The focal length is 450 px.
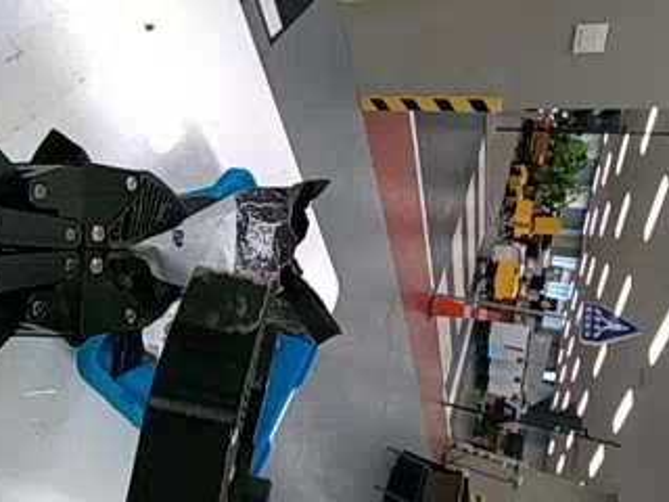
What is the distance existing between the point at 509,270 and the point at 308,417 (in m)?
5.637

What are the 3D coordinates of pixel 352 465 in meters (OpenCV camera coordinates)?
(0.133, 1.628, 3.429)

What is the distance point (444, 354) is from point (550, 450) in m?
2.880

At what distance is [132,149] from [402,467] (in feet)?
14.631

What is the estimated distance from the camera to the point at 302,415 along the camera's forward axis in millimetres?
2614

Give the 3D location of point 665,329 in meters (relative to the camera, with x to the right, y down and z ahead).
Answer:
(3.712, 0.880, 5.078)

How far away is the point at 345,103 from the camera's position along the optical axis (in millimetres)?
2520

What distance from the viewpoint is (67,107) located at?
1.146ft

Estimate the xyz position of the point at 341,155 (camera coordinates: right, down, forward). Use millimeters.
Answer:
(40, -544, 2583)

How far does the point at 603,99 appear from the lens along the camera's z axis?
213.0 centimetres

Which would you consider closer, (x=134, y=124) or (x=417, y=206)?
(x=134, y=124)

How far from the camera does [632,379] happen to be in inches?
223.51

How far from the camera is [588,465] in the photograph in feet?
21.727

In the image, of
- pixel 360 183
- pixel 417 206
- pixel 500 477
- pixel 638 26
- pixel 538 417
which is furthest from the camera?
pixel 538 417

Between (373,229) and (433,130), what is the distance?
1.566 metres

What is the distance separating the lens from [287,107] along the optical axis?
2018 mm

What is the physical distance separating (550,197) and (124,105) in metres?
8.918

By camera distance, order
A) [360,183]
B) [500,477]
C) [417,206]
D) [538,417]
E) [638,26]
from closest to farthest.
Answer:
1. [638,26]
2. [360,183]
3. [417,206]
4. [500,477]
5. [538,417]

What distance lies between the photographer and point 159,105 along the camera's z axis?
0.427 metres

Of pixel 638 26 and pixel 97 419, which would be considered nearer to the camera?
pixel 97 419

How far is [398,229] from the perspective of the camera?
3.706 m

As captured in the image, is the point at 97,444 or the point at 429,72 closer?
the point at 97,444

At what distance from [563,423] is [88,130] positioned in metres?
8.056
